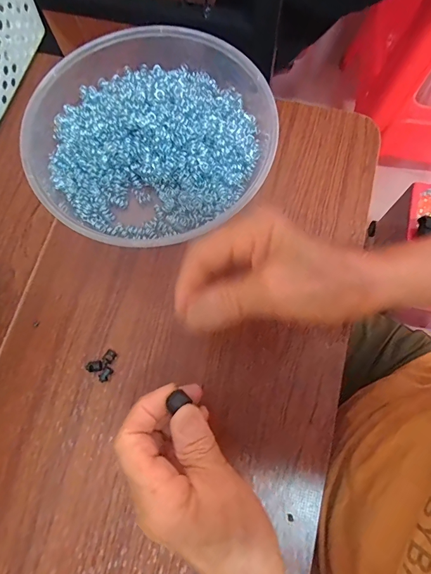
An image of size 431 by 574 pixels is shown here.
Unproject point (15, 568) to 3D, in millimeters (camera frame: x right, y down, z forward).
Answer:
(-147, 208, 264)

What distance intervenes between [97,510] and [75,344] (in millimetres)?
130

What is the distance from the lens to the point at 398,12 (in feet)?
2.777

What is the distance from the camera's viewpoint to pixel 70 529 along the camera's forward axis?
272mm

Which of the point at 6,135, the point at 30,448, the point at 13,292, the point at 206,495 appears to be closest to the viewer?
the point at 206,495

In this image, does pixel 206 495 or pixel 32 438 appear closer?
pixel 206 495

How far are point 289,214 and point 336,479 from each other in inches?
9.39

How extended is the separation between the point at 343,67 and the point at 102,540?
1200 millimetres

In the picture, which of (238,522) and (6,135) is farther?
(6,135)

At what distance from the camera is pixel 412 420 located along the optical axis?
285mm

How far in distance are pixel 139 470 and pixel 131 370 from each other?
122 millimetres

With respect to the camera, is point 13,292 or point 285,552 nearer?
point 285,552

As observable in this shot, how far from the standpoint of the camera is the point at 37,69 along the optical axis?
39.8 centimetres

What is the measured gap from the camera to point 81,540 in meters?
0.269

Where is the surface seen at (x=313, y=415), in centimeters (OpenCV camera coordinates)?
(7.9, 10.4, 28.8)

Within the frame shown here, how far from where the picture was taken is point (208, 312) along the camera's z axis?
21.2 centimetres

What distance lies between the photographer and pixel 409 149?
85.3 cm

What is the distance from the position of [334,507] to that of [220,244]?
0.244 metres

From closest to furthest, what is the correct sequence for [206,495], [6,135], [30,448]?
[206,495] < [30,448] < [6,135]

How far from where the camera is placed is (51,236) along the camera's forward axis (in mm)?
334

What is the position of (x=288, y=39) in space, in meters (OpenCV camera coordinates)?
(0.133, -0.451, 0.654)

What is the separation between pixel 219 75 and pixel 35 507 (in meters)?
0.424

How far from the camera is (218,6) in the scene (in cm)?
42.9
